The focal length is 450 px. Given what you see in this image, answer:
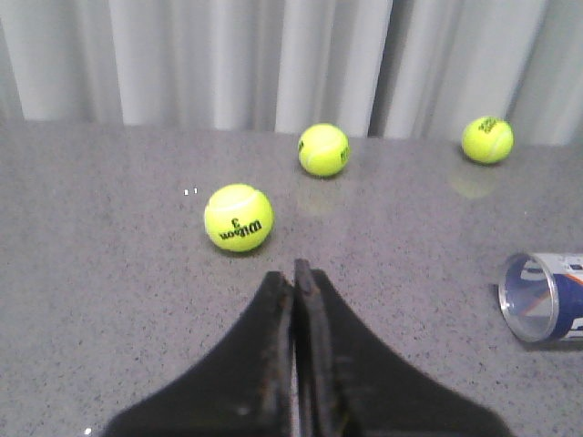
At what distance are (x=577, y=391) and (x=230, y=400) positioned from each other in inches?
15.25

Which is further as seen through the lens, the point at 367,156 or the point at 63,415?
the point at 367,156

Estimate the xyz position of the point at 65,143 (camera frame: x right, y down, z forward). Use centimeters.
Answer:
(-30.8, -7.5, 61.1)

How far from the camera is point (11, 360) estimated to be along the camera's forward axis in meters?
0.338

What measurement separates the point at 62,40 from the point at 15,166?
0.187 m

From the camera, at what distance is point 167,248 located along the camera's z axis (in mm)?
450

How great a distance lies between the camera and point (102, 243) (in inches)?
17.74

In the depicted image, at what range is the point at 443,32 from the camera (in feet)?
2.075

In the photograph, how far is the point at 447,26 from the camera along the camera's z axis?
0.633 meters

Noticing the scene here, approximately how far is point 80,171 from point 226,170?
6.99 inches

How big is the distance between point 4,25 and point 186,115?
0.837 feet

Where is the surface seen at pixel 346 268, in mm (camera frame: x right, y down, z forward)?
(54, 70, 445)

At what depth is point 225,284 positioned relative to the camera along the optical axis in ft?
1.362

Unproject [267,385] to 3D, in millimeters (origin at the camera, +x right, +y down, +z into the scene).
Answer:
(-4, 28, 68)

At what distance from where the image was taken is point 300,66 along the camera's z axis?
0.639 metres

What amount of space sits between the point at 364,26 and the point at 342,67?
65 millimetres

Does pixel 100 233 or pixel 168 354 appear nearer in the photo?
pixel 168 354

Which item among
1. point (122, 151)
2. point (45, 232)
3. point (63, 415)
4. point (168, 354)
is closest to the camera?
point (63, 415)

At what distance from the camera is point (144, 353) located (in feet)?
1.151

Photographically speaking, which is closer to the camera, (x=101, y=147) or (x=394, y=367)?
(x=394, y=367)

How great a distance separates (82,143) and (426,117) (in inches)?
20.14

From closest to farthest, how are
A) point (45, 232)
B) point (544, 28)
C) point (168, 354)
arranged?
point (168, 354) → point (45, 232) → point (544, 28)

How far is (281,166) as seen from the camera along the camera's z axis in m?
0.603
